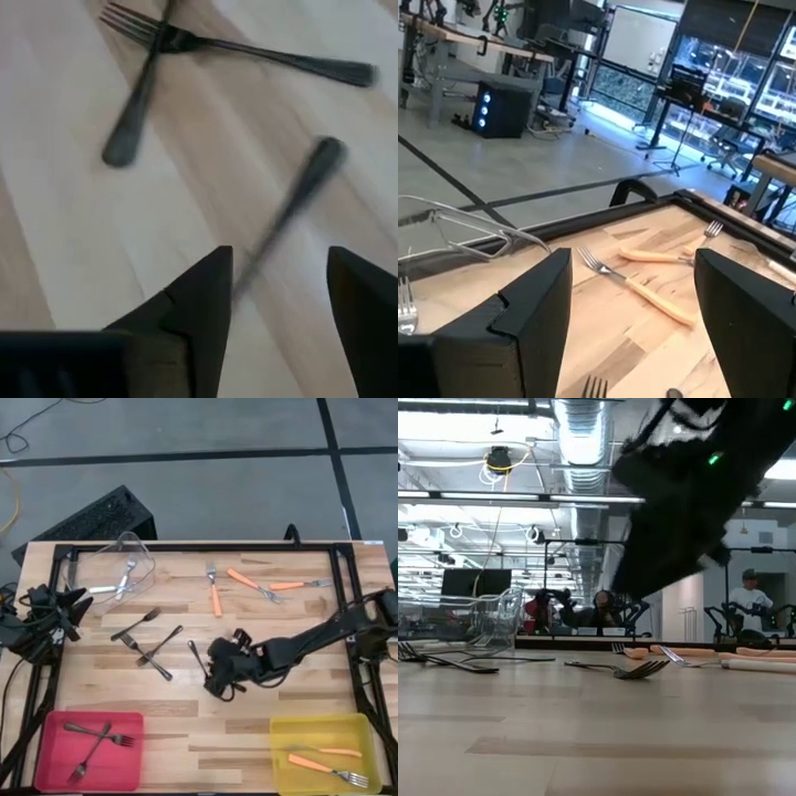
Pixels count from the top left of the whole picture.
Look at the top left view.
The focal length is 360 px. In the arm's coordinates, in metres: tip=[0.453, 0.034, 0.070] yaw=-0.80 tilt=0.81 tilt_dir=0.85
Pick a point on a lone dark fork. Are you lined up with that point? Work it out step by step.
Lone dark fork: at (296, 199)
Going straight down, the gripper lands at: (278, 302)
Gap right in the picture ~ 0.012 m
Gap up in the picture ~ 0.054 m
Picture right, in the arm's axes = (cos(yaw), sin(yaw)) = (cos(-0.80), sin(-0.80)) = (0.697, -0.717)
Picture up, in the arm's axes = (-sin(yaw), cos(yaw)) = (0.717, 0.697)
Move = gap right * picture right + gap up * picture up = 0.012 * (0.697, -0.717) + 0.054 * (0.717, 0.697) = (0.047, 0.029) m
New position = tip + move = (0.453, 0.034) + (0.047, 0.029) = (0.500, 0.063) m
Distance to move = sqrt(0.047**2 + 0.029**2) = 0.055 m
Lined up (within 0.02 m)? 0.055 >= 0.02, so no
